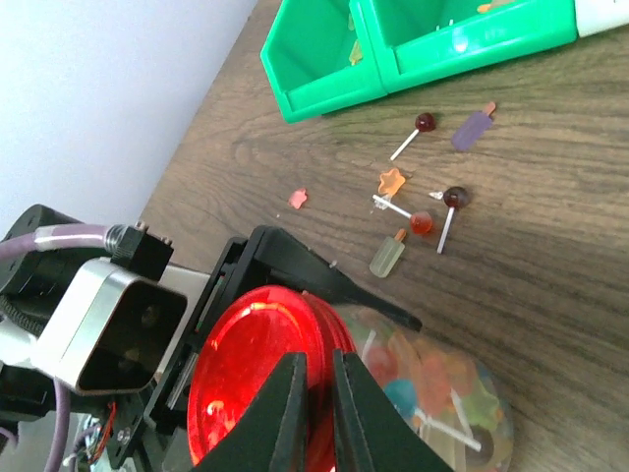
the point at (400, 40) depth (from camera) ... 11in
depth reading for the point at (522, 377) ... 7in
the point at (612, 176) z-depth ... 7in
